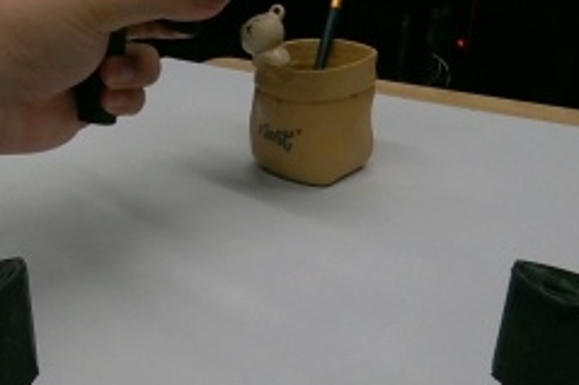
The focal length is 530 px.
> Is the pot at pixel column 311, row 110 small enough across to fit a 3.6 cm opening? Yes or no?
No
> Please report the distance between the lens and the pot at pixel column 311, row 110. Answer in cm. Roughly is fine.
The depth is 32 cm.
